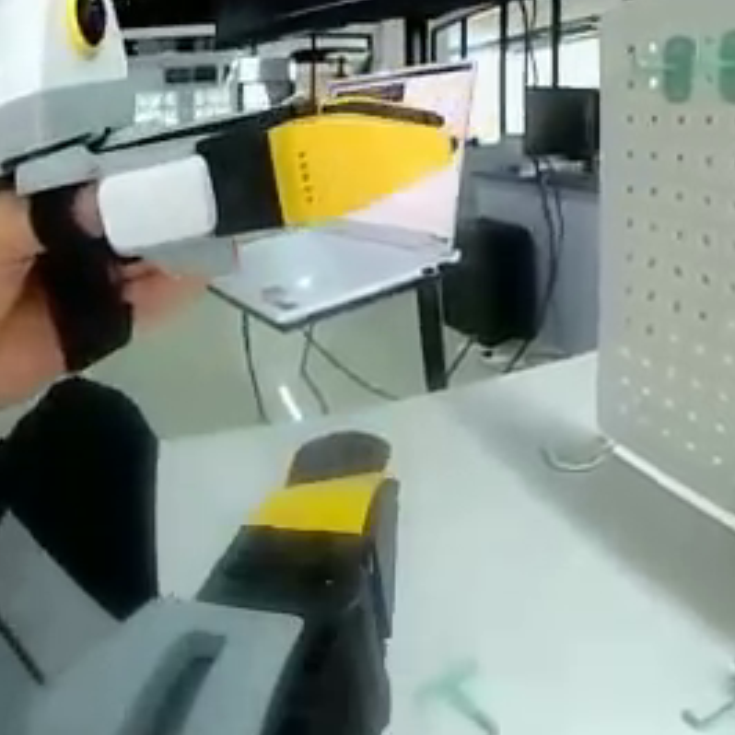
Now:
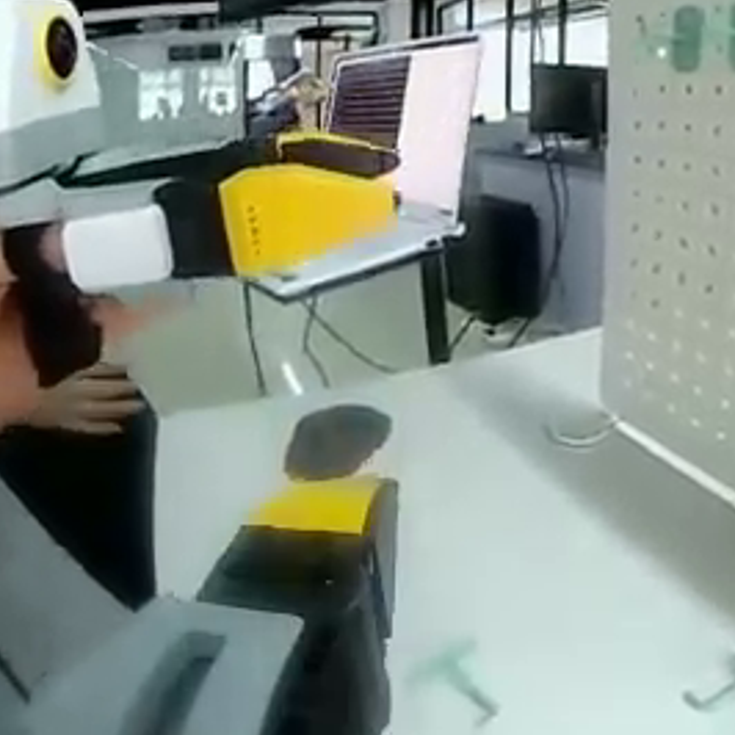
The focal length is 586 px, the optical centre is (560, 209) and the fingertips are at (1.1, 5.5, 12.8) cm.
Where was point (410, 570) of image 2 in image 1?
[410, 572]
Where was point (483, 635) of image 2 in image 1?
[484, 656]
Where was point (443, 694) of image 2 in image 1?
[446, 716]
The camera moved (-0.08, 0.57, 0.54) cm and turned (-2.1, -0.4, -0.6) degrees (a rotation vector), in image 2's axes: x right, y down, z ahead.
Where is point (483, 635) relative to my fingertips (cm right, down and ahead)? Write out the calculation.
Same point in image 1: (484, 656)
Lens distortion: too large to triangulate
Depth by eye ≈ 25.5 cm
Right of the camera ≈ -4.2 cm
Down from the camera ≈ 23.2 cm
From the fingertips = (right, down, depth) - fingertips = (-4.2, 23.2, 25.5) - (1.1, 5.5, 12.8) = (-5.3, 17.7, 12.7) cm
Between the fingers? no
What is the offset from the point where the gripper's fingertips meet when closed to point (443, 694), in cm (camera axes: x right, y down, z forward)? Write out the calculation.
Same point in image 1: (446, 716)
Lens distortion: too large to triangulate
Depth by eye ≈ 21.0 cm
Right of the camera ≈ -5.8 cm
Down from the camera ≈ 23.9 cm
From the fingertips = (right, down, depth) - fingertips = (-5.8, 23.9, 21.0) - (1.1, 5.5, 12.8) = (-6.9, 18.4, 8.2) cm
Between the fingers? no
